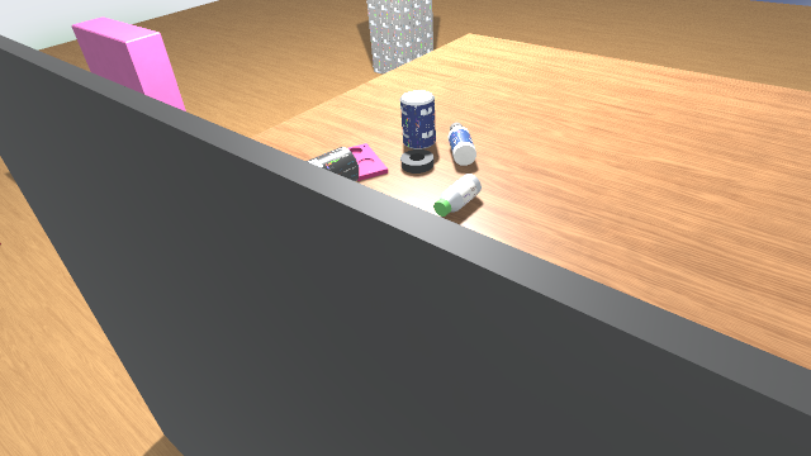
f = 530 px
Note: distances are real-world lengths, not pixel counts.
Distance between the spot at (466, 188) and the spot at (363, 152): 12 inches
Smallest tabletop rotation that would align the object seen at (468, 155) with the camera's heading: 1 degree
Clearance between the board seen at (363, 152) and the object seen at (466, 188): 6 inches
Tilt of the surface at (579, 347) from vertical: 0 degrees
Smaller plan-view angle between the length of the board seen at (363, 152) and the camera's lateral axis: 67 degrees
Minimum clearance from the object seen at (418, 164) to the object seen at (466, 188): 4 inches
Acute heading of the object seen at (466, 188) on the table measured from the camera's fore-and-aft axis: 42 degrees
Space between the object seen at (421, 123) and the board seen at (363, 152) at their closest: 3 inches
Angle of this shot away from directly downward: 54 degrees
